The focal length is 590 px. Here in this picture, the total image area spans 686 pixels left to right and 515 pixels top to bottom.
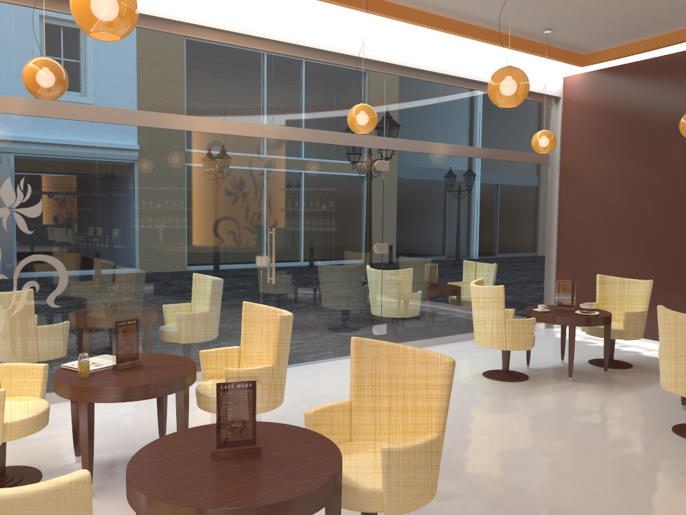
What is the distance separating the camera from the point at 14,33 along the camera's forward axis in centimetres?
492

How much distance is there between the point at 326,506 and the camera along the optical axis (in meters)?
2.41

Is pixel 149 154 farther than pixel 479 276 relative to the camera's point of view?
No

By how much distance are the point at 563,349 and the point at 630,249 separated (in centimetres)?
213

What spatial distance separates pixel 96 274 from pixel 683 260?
6.86m

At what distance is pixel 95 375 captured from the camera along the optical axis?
3.70 m

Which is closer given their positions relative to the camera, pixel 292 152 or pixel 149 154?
pixel 149 154

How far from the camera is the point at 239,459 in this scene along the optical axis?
2445mm

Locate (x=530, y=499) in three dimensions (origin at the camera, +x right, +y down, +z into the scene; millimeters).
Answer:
(1130, 1453, 3574)

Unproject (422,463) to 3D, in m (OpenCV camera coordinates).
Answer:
(0.36, 0.93, 2.68)

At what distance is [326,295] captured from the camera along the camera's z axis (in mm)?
6836

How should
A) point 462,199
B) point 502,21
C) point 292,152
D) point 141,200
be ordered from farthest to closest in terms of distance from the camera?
1. point 462,199
2. point 502,21
3. point 292,152
4. point 141,200

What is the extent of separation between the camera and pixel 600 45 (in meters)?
7.92

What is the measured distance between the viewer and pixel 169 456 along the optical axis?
246cm

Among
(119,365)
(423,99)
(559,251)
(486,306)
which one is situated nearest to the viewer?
(119,365)

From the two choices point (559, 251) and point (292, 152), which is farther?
point (559, 251)

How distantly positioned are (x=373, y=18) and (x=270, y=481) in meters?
5.61

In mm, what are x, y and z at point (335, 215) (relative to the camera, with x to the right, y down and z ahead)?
(-89, -481, 6830)

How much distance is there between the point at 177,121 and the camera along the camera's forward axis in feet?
18.8

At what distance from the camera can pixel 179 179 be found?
5779 millimetres

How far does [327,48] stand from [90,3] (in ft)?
13.8

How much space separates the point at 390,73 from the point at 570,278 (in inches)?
164

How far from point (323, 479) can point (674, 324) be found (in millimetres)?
3422
